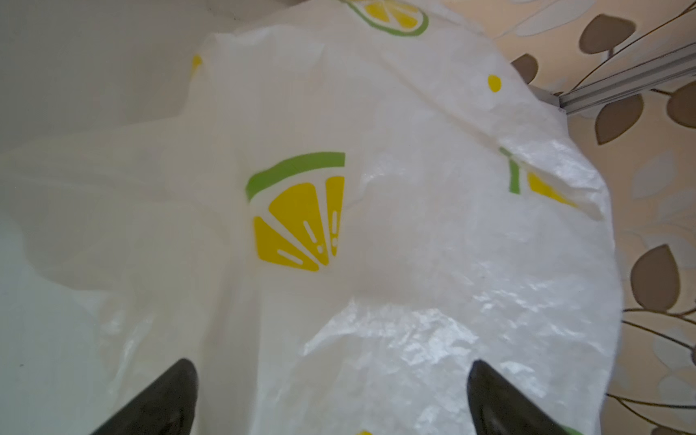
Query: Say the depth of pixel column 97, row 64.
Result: ~157mm
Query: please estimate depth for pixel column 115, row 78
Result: ~161mm
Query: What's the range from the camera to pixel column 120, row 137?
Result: ~160mm
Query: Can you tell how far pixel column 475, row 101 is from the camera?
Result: ~170mm
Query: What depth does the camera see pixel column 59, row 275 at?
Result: ~140mm
